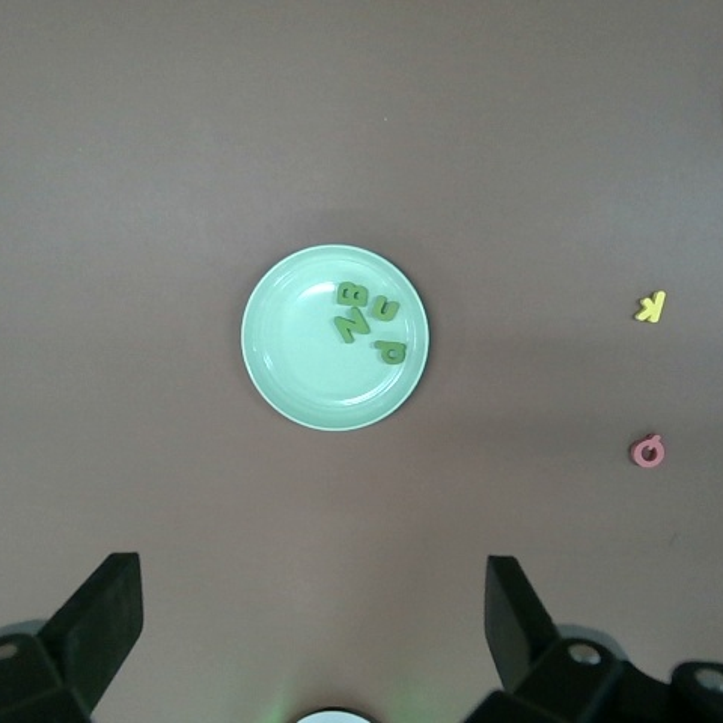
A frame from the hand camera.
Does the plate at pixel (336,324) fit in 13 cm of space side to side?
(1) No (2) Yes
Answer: (1) No
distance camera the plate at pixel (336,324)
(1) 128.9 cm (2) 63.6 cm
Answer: (2) 63.6 cm
